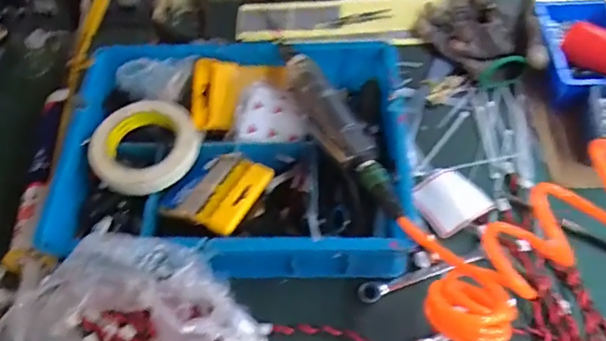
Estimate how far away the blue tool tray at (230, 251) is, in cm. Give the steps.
Opposite edges: (42, 208), (417, 216)
Physical span ≈ 42.0 cm
Apparent span = sqrt((417 - 42)^2 + (216 - 208)^2) = 375 px
Focal length ≈ 500 px
Depth = focal length * physical span / apparent span = 500 * 42.0 / 375 = 56.0 cm
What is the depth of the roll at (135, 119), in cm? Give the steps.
Opposite edges: (87, 147), (200, 147)
Physical span ≈ 12.3 cm
Apparent span = 200 - 87 = 113 px
Depth = focal length * physical span / apparent span = 500 * 12.3 / 113 = 54.4 cm
